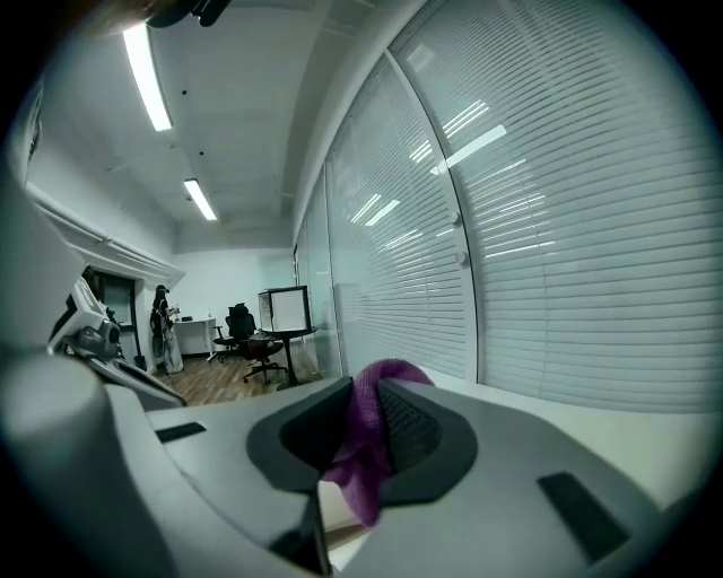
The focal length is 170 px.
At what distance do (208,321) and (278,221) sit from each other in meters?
3.03

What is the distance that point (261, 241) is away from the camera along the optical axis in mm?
3898

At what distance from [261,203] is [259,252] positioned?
119.3 cm

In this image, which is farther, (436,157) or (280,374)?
(280,374)

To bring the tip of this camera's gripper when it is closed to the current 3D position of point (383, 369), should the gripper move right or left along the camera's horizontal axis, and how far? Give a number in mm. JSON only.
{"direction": "right", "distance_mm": 19}

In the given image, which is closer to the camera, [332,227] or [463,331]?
[463,331]

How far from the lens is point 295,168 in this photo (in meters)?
2.59

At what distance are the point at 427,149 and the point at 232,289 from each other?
4.56 metres

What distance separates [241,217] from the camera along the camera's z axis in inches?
143.81

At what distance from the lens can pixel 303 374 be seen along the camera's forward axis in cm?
230.7

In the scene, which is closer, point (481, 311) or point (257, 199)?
point (481, 311)

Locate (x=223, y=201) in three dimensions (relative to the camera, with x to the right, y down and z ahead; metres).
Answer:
(-3.129, -2.063, 2.864)

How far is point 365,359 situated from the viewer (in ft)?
3.22

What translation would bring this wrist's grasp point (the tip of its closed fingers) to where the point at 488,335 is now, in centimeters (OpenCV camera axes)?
(32.0, 5.1, 26.5)

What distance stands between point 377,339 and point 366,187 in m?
0.79

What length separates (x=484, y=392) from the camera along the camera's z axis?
32.5 centimetres

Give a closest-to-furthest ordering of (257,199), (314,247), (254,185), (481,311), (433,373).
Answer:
(481,311)
(433,373)
(314,247)
(254,185)
(257,199)

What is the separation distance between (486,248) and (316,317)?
1967 millimetres

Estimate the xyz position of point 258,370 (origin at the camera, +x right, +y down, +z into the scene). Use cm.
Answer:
(-160.6, 115.1, 221.4)

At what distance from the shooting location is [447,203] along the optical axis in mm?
420

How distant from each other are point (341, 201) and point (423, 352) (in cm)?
109.6

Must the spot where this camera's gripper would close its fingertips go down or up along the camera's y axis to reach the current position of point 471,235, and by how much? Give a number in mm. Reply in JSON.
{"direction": "up", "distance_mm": 206}

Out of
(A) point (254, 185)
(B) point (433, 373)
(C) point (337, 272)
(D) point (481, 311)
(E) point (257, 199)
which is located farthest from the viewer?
(E) point (257, 199)

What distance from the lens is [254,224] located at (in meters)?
3.82

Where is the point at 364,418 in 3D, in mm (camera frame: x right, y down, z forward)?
(0, 70, 85)

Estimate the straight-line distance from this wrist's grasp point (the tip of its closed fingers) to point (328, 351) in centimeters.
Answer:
176.4

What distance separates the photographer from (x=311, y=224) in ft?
6.74
